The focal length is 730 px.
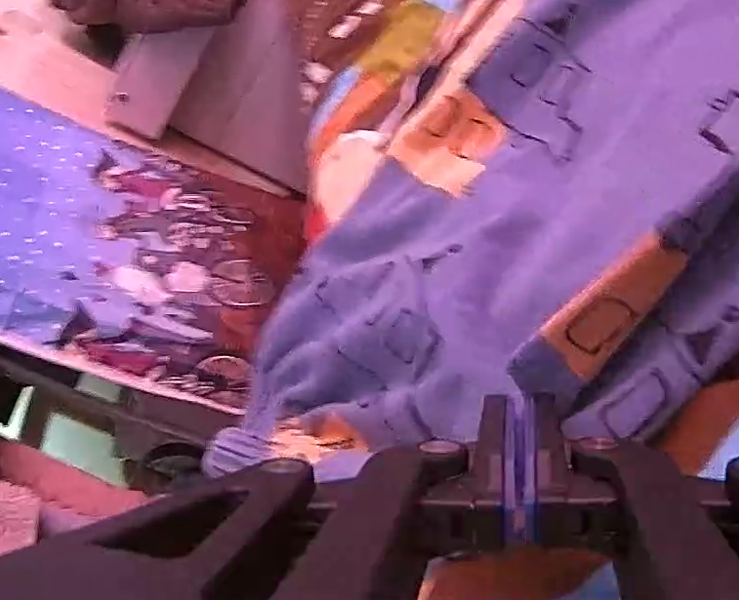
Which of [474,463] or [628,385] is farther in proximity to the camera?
[628,385]

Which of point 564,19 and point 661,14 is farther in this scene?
point 564,19

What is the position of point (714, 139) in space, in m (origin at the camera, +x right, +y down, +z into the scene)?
(0.079, -0.037, 0.151)

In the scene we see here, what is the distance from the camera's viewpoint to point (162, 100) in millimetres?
1463

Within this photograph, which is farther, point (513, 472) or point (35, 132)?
point (35, 132)

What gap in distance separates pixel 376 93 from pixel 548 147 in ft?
0.863

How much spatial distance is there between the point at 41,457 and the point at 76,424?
0.540 m

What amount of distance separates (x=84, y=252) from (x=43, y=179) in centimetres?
16.1

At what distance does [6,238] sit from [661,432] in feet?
3.012

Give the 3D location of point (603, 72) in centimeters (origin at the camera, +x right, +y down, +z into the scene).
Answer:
(7.2, -7.1, 20.9)

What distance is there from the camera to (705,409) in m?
0.134

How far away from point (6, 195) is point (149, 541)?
102.5 centimetres

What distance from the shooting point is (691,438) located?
0.437 feet

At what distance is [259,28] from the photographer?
4.714 feet

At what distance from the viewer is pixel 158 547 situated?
0.270 ft

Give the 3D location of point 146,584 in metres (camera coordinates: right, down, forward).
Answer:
(-0.025, 0.030, 0.071)

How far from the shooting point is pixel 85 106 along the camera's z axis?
145.1 cm

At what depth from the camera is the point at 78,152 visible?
1.094 metres

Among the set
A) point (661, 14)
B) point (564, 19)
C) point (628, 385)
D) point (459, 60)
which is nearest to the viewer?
point (628, 385)

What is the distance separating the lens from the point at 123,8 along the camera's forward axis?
1.379 m

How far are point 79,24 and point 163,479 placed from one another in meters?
1.121

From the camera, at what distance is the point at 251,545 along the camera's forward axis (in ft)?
0.262

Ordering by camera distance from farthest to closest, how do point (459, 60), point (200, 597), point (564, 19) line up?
point (459, 60) → point (564, 19) → point (200, 597)
